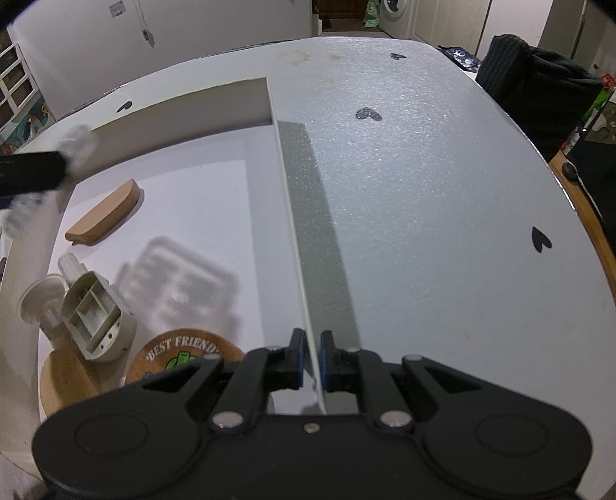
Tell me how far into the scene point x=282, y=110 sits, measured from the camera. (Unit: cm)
About 27 centimetres.
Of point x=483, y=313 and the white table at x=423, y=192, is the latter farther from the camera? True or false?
true
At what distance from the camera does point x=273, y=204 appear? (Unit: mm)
Somewhere near 217 millimetres.
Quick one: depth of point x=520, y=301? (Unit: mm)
It's roughly 179 millimetres from the lens.
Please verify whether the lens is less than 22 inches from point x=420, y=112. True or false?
true
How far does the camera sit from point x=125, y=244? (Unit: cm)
Maybe 21 centimetres.
